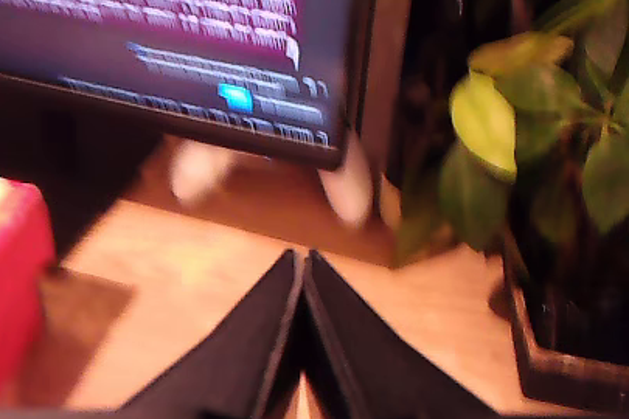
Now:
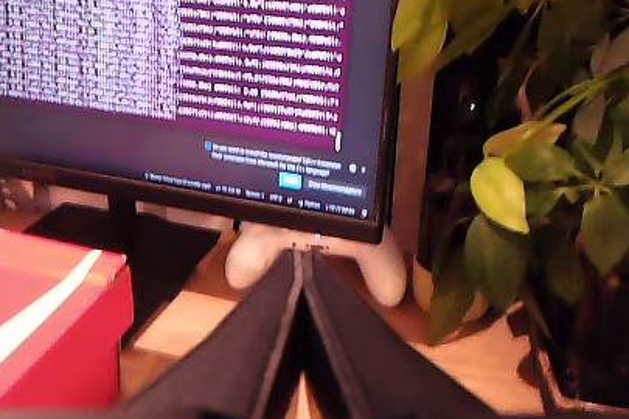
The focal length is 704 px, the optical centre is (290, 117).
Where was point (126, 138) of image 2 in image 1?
[39, 36]
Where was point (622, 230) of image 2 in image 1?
out of view
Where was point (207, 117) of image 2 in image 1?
[137, 16]
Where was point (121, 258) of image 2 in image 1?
[32, 189]
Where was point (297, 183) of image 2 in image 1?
[244, 99]
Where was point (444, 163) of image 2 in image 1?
[421, 68]
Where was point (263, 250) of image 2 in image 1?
[213, 159]
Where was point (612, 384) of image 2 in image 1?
[592, 320]
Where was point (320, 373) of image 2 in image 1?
on the gripper
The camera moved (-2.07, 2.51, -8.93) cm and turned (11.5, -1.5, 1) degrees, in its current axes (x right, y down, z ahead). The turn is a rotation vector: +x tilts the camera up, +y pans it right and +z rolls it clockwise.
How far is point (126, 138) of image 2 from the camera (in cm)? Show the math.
Match in image 1: (39, 36)
Lens distortion: small
With the camera's turn undone = (39, 36) rotated by (-11.5, 1.5, -1) degrees = (60, 182)
Shift in x = 60 - 126 = -66 px
Pixels from centre = 60 - 290 = -230 px
Depth = (focal length * move right - pixels from centre * move ahead) / shift = (704 * (-2.07) - (-230) * (-8.93)) / (-66) = (-1457.28 - 2053.9) / (-66) = -3511.18 / (-66) = 53.2 cm
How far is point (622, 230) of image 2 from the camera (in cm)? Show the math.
Match in image 1: out of view, so can't triangulate
Estimated depth ≈ 39.2 cm
